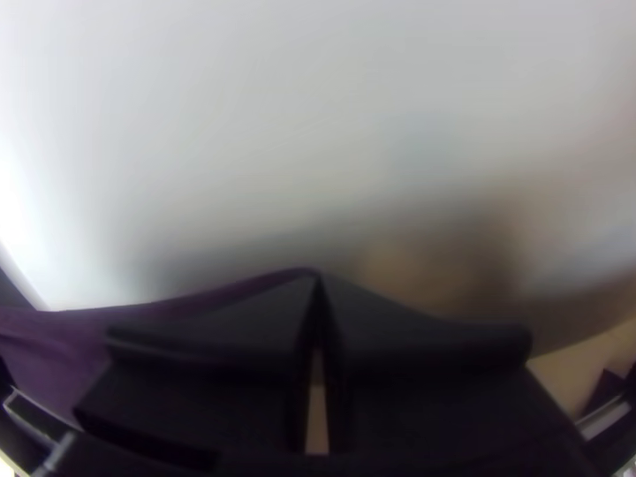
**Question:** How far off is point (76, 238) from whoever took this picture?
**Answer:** 236 millimeters

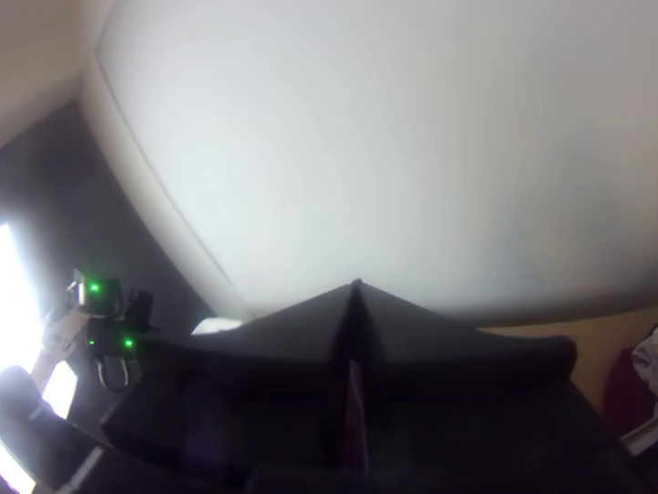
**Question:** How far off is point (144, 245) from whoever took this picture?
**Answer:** 1615 millimeters

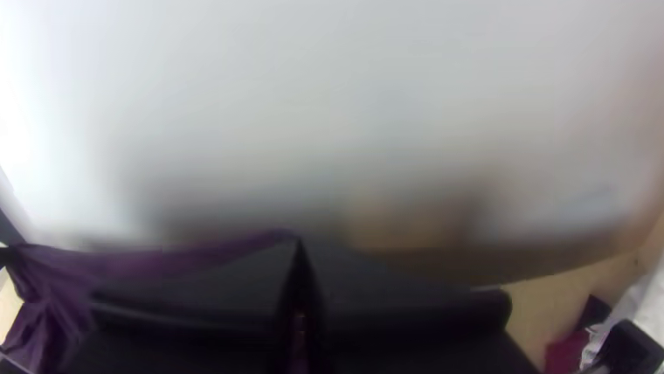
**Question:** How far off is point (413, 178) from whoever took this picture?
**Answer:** 354 millimeters

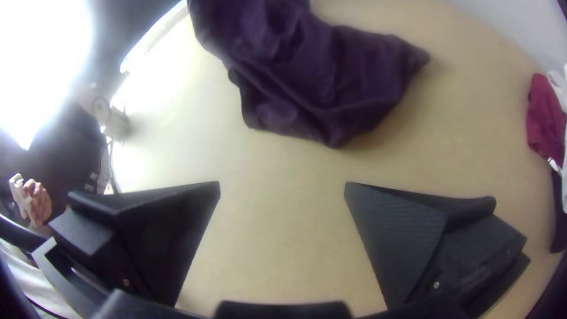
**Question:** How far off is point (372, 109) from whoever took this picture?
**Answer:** 212 millimeters

